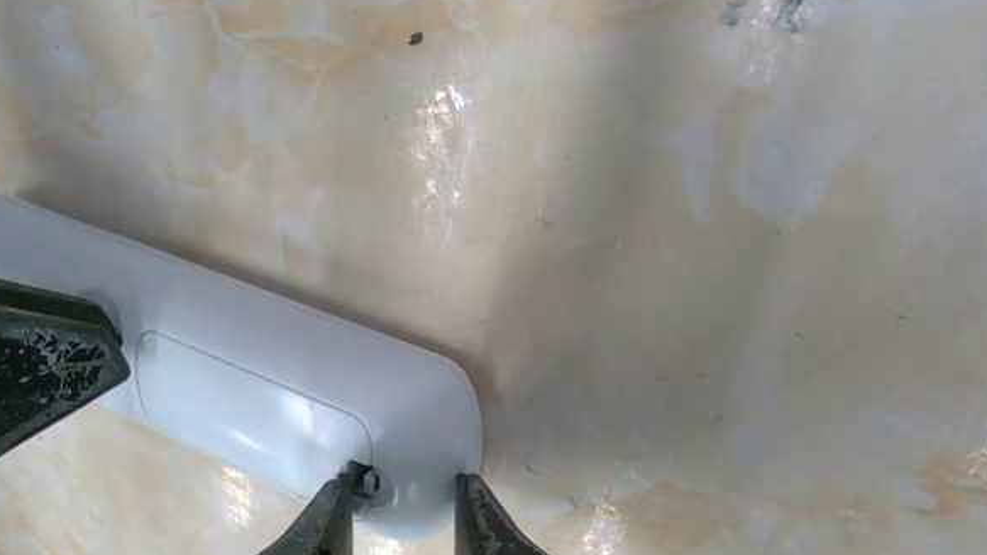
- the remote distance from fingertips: 3.6cm
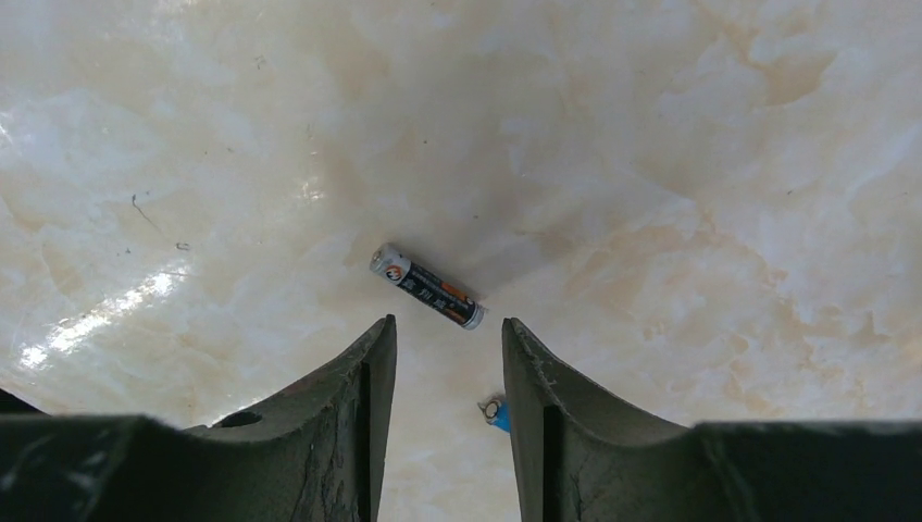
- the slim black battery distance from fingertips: 1.6cm
